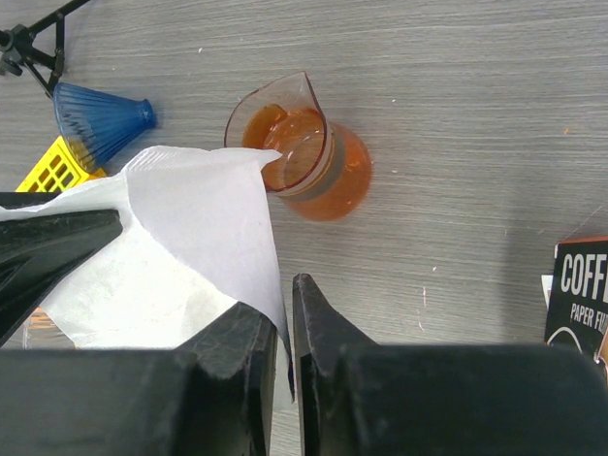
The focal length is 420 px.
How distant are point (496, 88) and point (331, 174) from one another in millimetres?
172

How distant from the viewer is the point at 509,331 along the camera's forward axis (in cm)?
33.9

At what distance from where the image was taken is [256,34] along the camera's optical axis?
0.427m

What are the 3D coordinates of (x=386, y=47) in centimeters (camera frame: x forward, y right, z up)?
(38.5, 7.5, 16.5)

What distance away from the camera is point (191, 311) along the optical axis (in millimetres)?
164

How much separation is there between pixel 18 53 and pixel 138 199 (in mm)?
437

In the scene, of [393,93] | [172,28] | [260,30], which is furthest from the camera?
[172,28]

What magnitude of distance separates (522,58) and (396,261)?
0.197 m

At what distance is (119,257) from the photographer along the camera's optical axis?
0.518 ft

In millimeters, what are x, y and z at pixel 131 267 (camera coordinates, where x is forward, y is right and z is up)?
(159, -67, -15)

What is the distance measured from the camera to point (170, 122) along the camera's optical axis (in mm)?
451

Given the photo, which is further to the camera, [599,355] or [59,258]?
[599,355]

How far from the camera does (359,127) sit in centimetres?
38.8

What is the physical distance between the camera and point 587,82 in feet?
1.097

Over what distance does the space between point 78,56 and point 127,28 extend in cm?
7.6

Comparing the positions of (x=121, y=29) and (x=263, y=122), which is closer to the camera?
(x=263, y=122)

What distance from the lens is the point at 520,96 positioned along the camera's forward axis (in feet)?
1.142

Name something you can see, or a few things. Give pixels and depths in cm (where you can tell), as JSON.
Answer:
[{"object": "carafe", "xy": [308, 163]}, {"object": "blue ribbed cone", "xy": [102, 114], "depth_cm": 41.5}]
